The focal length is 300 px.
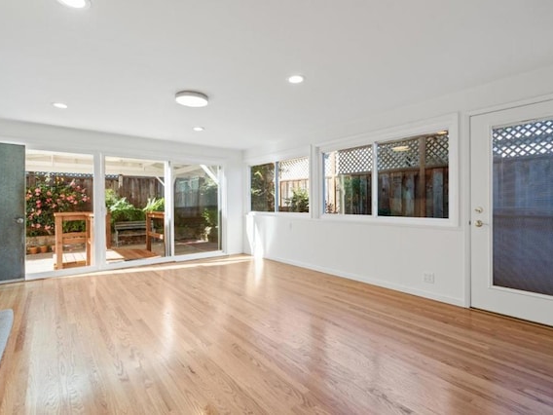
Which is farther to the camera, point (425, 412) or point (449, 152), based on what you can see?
point (449, 152)

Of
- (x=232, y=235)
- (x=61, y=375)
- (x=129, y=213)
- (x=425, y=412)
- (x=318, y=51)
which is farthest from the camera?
(x=232, y=235)

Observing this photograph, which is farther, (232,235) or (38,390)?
(232,235)

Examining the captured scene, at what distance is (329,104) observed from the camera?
12.0 ft

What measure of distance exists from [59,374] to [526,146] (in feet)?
14.0

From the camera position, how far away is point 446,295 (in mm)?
3411

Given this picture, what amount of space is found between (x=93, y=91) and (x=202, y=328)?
8.64ft

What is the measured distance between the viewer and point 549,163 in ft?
9.11

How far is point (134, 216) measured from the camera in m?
5.61

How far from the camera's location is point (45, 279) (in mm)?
4376

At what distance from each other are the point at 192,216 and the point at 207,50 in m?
4.18

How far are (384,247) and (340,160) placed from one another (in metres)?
1.52

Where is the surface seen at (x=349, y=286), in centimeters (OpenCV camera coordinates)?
(96, 106, 402)

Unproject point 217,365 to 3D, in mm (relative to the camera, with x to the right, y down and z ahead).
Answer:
(-415, 1108, 2094)

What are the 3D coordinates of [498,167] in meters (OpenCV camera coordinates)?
(2.21, -0.40, 3.05)

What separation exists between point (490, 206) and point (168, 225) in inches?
195

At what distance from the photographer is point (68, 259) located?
15.9 feet

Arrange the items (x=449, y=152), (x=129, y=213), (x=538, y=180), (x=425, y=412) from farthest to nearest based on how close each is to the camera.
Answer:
1. (x=129, y=213)
2. (x=449, y=152)
3. (x=538, y=180)
4. (x=425, y=412)

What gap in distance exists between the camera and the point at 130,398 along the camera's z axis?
173cm

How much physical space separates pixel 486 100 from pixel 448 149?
0.58 meters

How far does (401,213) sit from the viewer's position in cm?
392

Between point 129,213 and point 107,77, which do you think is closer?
point 107,77

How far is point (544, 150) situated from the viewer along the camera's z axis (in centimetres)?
280
